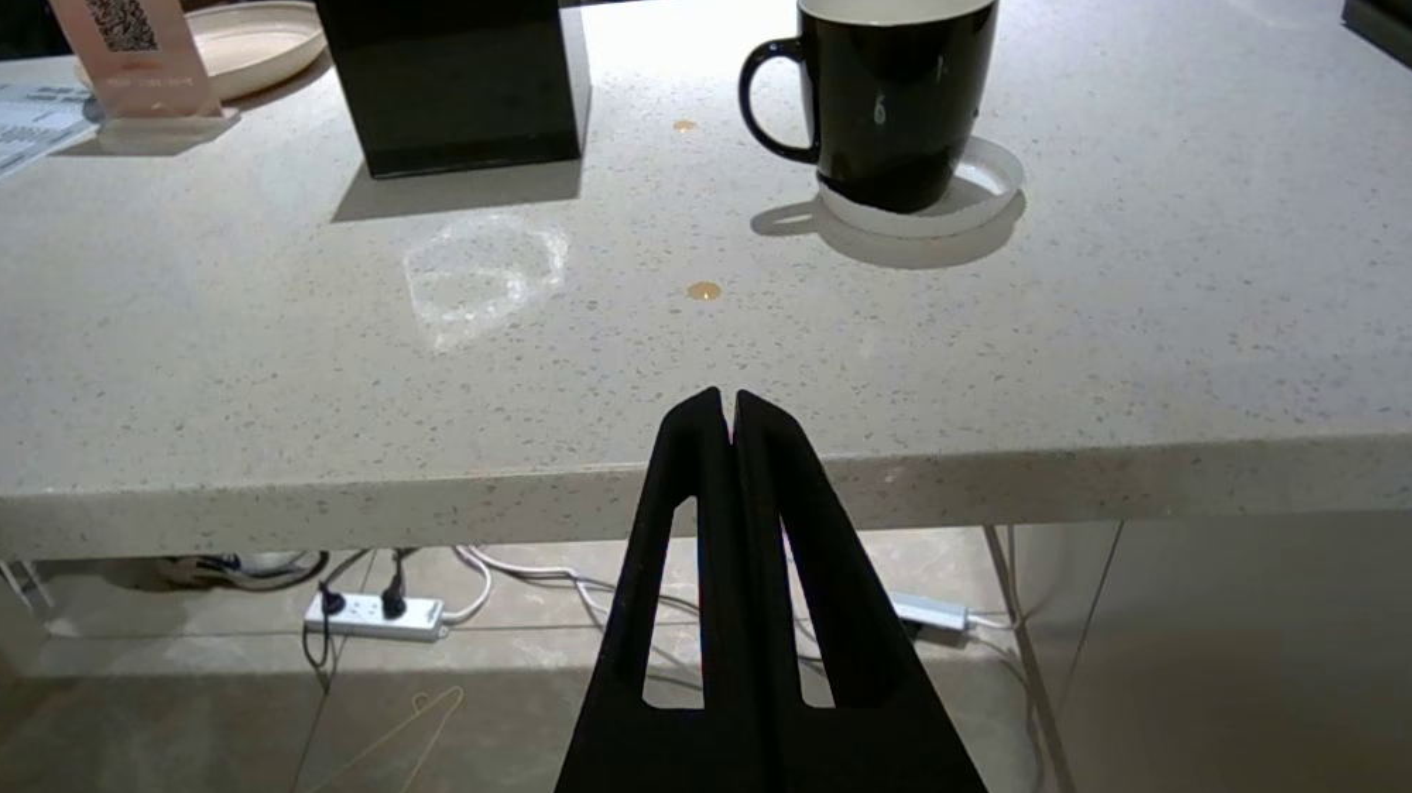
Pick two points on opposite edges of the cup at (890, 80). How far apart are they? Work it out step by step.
Physical size ≈ 10.8 cm
Opposite edges: (757, 49), (981, 102)
Size in the image = sqrt((981 - 757)^2 + (102 - 49)^2) = 230 px
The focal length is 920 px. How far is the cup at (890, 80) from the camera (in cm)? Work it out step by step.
Depth = focal length * physical size / size in the image = 920 * 10.8 / 230 = 43.2 cm
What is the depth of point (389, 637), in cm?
139.7
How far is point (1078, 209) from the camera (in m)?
0.438
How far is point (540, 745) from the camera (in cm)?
124.8
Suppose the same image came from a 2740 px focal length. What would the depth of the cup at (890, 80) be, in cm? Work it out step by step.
Depth = focal length * physical size / size in the image = 2740 * 10.8 / 230 = 128.7 cm
